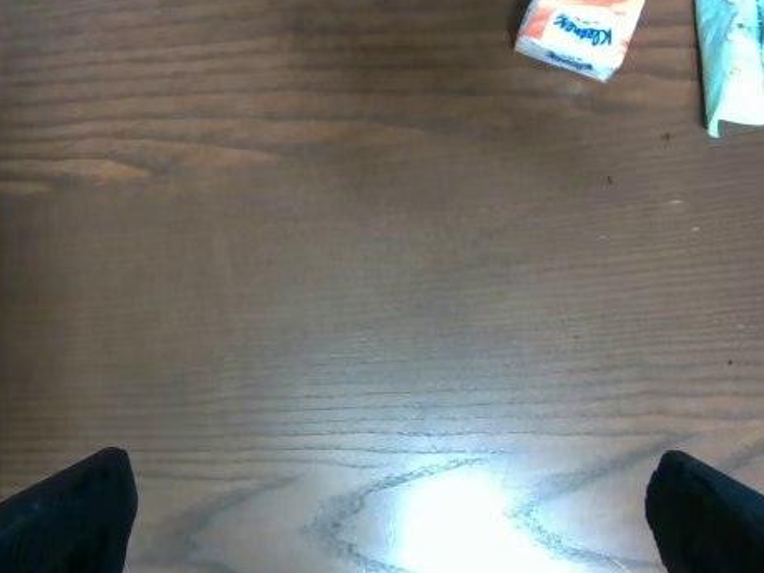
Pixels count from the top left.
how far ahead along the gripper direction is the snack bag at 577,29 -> Close to 22.6 centimeters.
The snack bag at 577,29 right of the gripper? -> Yes.
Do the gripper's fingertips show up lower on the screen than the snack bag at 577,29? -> Yes.
